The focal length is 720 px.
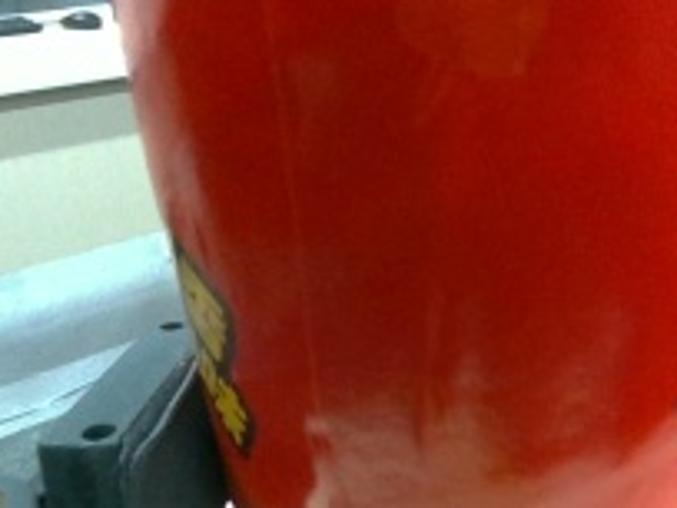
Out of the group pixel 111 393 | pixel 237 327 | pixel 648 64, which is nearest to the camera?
pixel 648 64

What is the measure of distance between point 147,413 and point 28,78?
58.94 inches

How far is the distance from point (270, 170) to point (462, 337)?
17 mm

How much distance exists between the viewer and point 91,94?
4.932ft

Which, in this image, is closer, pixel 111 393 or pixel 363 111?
pixel 363 111

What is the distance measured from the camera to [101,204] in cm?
159.9

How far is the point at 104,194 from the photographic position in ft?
5.226

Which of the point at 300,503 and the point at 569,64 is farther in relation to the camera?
the point at 300,503

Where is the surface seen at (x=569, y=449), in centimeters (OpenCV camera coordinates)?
(1.8, 1.5, 5.2)

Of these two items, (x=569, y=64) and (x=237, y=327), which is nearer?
(x=569, y=64)

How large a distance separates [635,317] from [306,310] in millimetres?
23

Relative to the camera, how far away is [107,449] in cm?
6.9

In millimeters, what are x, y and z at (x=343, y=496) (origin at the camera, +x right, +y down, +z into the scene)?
(0, 21, 61)

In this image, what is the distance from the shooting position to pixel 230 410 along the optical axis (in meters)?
0.067

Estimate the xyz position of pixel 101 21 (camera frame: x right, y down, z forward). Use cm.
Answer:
(-51.7, -51.1, 169.1)

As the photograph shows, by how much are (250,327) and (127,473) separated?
0.89 inches

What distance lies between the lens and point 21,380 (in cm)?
175.0

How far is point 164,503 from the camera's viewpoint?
0.075m

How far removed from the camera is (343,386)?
55mm

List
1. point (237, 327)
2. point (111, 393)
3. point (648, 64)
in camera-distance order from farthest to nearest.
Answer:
1. point (111, 393)
2. point (237, 327)
3. point (648, 64)

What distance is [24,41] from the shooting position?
61.44 inches
